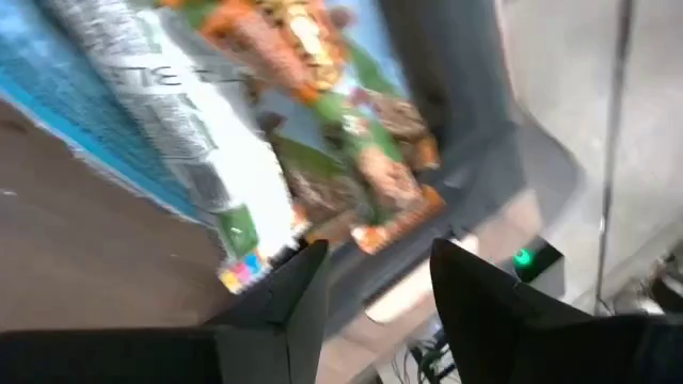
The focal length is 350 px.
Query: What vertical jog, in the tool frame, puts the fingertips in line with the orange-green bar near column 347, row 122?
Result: up 1.5 inches
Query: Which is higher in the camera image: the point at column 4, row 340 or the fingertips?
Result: the fingertips
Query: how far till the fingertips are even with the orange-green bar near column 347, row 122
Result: 0.5 inches
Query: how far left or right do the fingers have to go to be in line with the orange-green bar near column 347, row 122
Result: left 0.4 inches
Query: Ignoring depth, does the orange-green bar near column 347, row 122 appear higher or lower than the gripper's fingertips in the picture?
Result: higher
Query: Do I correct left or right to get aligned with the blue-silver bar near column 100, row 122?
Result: left
